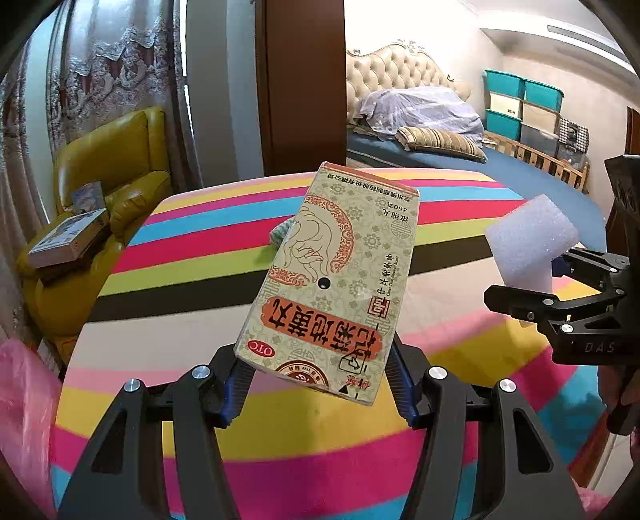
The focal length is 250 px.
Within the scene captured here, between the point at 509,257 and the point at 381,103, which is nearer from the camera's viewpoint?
the point at 509,257

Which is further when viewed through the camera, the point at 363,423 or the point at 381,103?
the point at 381,103

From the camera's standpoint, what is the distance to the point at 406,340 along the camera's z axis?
0.17 meters

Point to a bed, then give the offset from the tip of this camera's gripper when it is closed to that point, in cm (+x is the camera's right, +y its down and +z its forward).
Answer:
(427, 159), offset (55.4, -60.0, 101.7)

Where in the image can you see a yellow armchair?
[108, 176]

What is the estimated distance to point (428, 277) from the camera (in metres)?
0.23

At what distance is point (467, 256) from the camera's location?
0.831 feet

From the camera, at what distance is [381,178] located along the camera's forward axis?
0.374 ft

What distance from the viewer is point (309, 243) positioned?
0.10 meters

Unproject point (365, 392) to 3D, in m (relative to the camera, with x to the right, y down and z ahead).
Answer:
(0.015, 0.045, 0.078)

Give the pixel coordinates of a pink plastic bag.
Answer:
(24,404)

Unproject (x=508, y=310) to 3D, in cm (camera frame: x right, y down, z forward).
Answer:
(12.0, 2.9, 12.4)

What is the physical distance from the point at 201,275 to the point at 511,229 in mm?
281

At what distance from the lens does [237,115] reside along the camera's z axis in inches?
46.10

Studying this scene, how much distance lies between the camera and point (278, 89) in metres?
0.55

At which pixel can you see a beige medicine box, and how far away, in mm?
[336,276], 95 mm

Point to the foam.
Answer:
(528, 244)

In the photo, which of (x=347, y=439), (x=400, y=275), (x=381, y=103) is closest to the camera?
(x=400, y=275)

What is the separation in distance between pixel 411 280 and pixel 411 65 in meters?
2.46

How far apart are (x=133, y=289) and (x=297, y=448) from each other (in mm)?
242

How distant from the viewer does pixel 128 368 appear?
0.15 meters

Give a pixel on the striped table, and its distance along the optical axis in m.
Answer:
[180, 256], 0.268 m

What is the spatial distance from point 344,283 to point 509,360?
168mm
